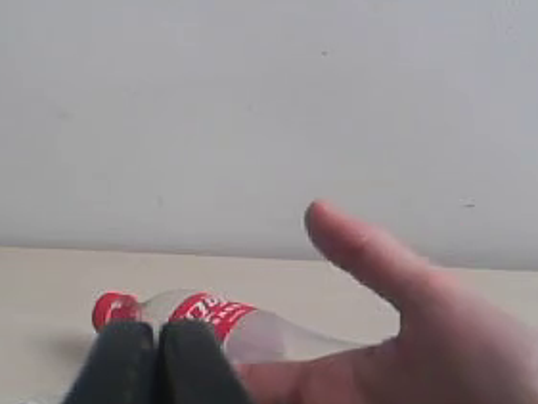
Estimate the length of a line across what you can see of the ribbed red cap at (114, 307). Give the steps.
Real size: about 3.2 cm
Edge pixels: (92, 315), (136, 300)
Apparent size = sqrt((136 - 92)^2 + (315 - 300)^2) = 46 px
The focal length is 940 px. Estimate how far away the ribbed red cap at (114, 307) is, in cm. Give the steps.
Depth = focal length * real size / apparent size = 940 * 3.2 / 46 = 65.4 cm
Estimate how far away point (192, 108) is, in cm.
76.0
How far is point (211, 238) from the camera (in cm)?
79.7
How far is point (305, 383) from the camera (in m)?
0.314
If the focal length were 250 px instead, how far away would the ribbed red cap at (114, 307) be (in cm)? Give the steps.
Depth = focal length * real size / apparent size = 250 * 3.2 / 46 = 17.4 cm
